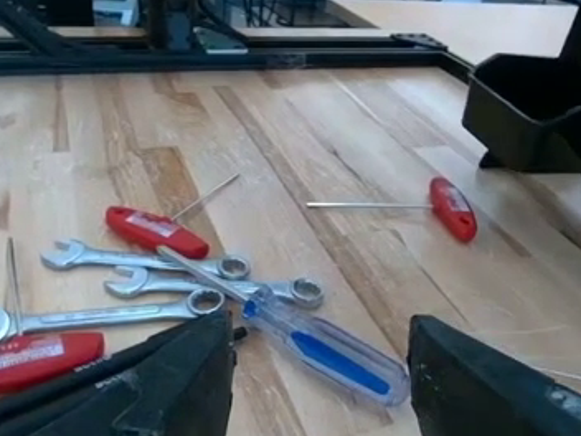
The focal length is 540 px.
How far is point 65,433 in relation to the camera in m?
0.059

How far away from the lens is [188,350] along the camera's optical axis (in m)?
0.083

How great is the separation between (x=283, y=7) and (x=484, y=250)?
2677 millimetres

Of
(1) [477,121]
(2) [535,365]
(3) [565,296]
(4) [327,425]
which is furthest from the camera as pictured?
(1) [477,121]

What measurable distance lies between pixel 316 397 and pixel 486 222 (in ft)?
0.745

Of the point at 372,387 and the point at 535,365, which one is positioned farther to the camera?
the point at 535,365

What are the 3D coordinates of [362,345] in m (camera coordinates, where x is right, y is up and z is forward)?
(0.036, -0.065, 0.268)

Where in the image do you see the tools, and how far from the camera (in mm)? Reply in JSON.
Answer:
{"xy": [149, 278], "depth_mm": 316}

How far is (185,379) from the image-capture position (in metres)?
0.074

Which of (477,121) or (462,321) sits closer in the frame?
(462,321)

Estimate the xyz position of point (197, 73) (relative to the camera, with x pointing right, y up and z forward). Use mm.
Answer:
(-108, 166, 623)

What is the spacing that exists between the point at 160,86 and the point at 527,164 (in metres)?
0.377

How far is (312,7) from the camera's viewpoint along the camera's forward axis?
2804 mm

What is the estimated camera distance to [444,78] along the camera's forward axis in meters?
0.713

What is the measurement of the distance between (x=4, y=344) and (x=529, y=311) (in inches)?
11.88

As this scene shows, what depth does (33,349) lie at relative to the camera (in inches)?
9.78

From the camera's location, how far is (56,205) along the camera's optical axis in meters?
0.375

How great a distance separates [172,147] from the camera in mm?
467
